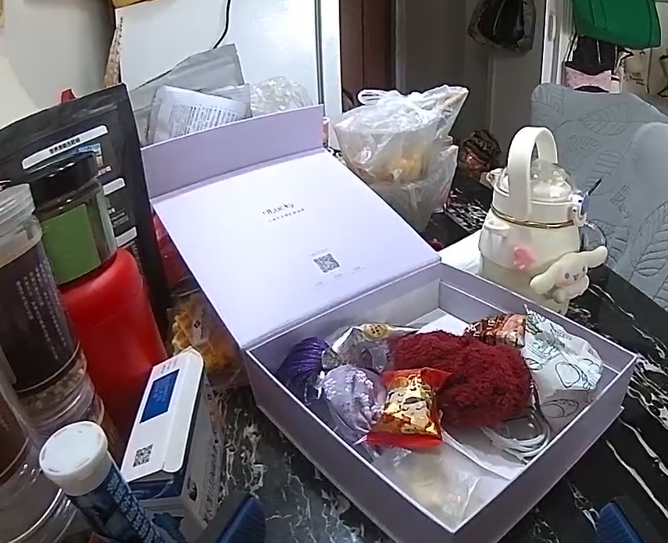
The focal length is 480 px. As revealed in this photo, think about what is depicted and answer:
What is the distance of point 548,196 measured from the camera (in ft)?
1.263

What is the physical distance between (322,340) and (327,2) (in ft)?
2.995

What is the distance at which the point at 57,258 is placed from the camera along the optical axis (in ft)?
0.918

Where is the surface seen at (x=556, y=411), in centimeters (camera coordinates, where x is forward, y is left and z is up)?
(29.7, -15.4, -9.5)

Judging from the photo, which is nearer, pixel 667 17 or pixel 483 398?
pixel 483 398

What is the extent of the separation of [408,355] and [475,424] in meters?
0.073

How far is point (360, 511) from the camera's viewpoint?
0.948 feet

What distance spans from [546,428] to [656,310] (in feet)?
0.932

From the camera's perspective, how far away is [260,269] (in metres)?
0.428

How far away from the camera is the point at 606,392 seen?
285 millimetres

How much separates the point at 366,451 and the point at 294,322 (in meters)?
0.123

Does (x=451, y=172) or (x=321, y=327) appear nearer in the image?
(x=321, y=327)

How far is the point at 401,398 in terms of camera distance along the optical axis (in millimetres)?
308

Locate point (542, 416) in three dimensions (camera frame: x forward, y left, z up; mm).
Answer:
(305, -147, -100)

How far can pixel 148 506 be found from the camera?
9.77 inches

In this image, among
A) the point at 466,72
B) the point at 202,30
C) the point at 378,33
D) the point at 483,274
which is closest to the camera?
the point at 483,274

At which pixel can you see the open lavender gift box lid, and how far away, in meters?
(304,245), 0.455 meters

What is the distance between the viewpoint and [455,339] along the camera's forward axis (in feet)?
1.165
